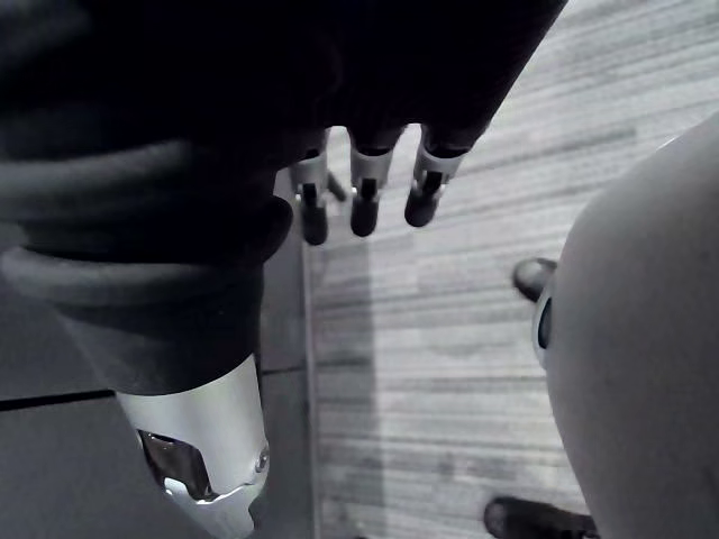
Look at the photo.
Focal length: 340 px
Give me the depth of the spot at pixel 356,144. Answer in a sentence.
The spot at pixel 356,144 appears at a camera distance of 99mm.

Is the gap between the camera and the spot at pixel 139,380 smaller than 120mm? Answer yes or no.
yes

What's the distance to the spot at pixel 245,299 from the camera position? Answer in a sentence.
Measured from the camera, the spot at pixel 245,299 is 67mm away.

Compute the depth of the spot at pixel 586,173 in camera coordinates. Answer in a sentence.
The range from the camera to the spot at pixel 586,173 is 531mm.

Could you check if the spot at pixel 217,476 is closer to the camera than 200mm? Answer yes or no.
yes

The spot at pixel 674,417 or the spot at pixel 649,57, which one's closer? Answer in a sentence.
Out of the spot at pixel 649,57 and the spot at pixel 674,417, closest to the camera is the spot at pixel 674,417.

